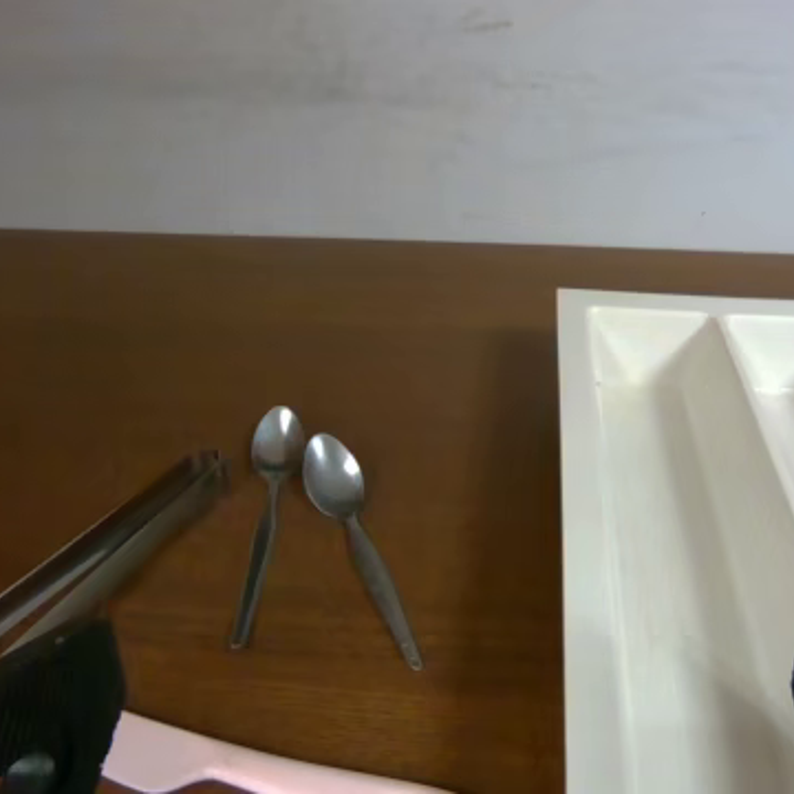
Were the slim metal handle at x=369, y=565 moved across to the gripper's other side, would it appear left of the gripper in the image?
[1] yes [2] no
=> [2]
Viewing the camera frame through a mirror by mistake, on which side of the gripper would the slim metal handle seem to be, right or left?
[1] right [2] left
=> [1]
